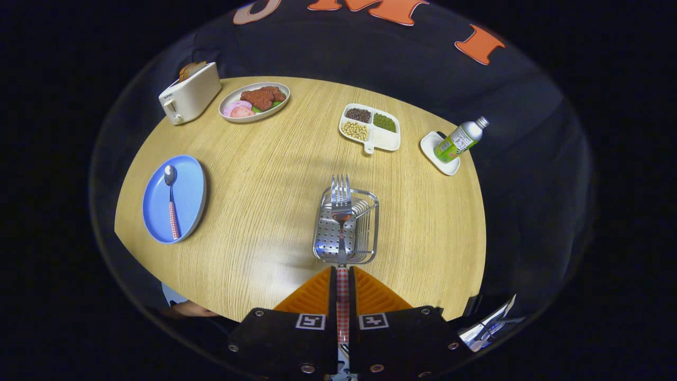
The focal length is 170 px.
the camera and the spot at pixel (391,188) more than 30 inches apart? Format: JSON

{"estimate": false}

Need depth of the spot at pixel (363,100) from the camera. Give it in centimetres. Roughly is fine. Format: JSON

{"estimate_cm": 44}

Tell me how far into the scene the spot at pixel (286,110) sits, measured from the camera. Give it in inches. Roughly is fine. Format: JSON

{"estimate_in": 15}

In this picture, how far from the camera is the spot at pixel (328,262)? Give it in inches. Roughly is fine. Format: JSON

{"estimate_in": 11}

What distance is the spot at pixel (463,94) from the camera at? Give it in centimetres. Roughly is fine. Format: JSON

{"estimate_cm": 40}

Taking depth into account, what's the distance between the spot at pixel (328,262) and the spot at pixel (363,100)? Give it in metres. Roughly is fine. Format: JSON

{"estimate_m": 0.50}

